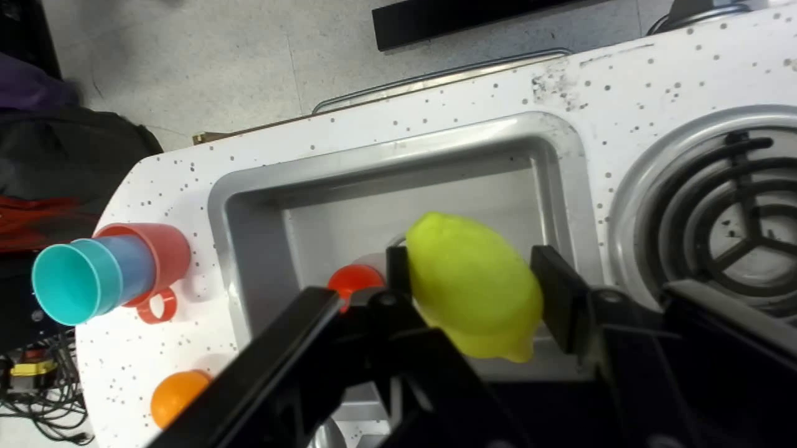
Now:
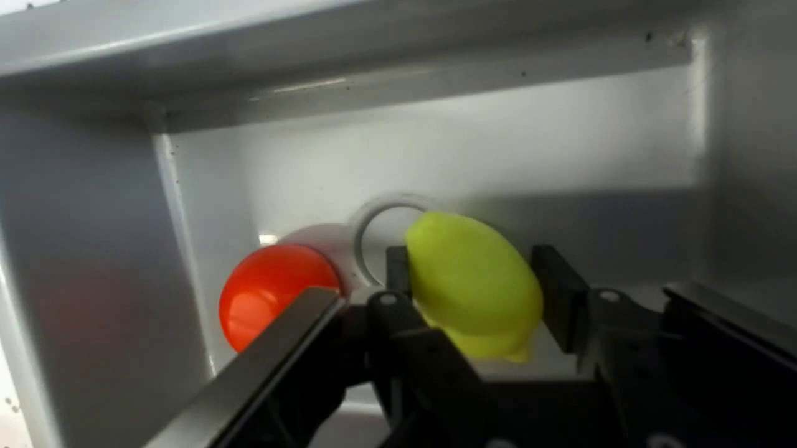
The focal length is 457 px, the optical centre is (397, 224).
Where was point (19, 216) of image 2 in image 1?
[235, 253]
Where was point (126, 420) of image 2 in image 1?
hidden
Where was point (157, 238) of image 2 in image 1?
[282, 264]
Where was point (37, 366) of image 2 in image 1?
[241, 325]
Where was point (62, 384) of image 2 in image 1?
[250, 336]
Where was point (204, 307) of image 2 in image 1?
hidden
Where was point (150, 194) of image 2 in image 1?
[278, 241]
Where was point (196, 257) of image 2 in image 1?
[301, 274]
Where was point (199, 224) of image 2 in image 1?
[303, 256]
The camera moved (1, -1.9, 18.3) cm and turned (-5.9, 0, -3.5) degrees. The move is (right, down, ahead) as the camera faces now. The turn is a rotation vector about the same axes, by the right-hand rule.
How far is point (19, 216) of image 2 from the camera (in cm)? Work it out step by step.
In image 1: (235, 253)
Lens distortion: small
Corrected for the turn = (235, 253) rotated by (5.9, 0, 3.5) degrees = (235, 196)
Parallax in x = 235 - 19 = 216 px
Pixels from centre = 235 - 397 = -162 px
Depth = (focal length * move right - pixels from centre * move ahead) / parallax = (457 * 1 - (-162) * 18.3) / 216 = (457 - (-2964.6)) / 216 = 3421.6 / 216 = 15.8 cm
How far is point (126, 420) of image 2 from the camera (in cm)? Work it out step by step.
In image 1: hidden, so can't triangulate
Depth ~ 19.6 cm
